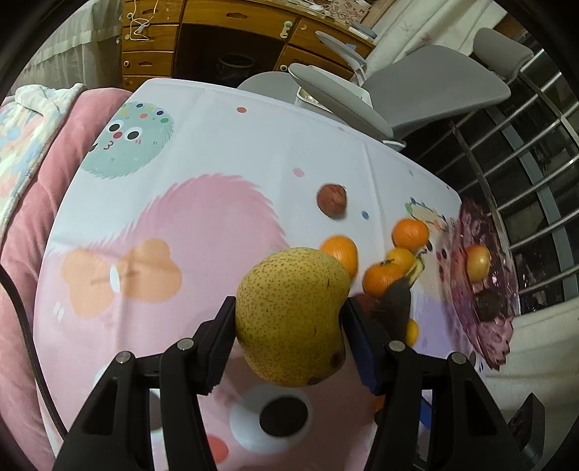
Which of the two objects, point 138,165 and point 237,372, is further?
point 138,165

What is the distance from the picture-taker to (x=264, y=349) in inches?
3.38

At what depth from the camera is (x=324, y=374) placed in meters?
0.088

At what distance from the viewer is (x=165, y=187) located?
0.168 meters

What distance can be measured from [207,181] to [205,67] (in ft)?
4.562

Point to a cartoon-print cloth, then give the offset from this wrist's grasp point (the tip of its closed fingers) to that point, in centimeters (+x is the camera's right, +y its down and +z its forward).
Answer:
[202,153], offset (-8.4, -12.6, 6.3)

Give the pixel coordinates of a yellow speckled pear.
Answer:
(291, 316)

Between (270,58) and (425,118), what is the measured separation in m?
1.183

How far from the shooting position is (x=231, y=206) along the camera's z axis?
0.611 ft

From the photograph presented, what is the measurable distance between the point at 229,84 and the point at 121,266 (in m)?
1.391

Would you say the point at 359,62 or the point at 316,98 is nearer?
the point at 316,98

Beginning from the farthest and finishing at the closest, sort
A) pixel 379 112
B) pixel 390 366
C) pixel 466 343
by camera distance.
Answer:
pixel 379 112
pixel 466 343
pixel 390 366

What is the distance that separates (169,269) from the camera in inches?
5.88

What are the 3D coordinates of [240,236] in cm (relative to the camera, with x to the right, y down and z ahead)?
(-4.0, -0.7, 18.0)

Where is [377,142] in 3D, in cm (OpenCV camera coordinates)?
(15.0, -17.3, 32.5)

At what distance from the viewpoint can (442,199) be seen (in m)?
0.358

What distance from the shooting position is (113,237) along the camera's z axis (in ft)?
0.450

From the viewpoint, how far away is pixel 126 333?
0.120m

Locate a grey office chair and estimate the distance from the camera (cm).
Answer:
[426, 87], 38.4 cm

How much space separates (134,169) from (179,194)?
0.057 metres
